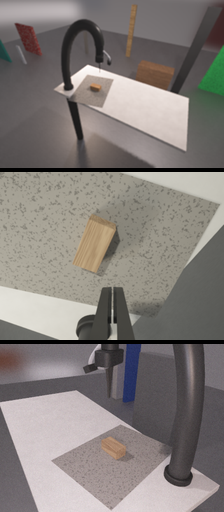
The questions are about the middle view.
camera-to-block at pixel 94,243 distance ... 26.3 cm
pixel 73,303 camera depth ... 38.0 cm
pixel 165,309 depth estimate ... 158.4 cm
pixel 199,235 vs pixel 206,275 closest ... pixel 199,235
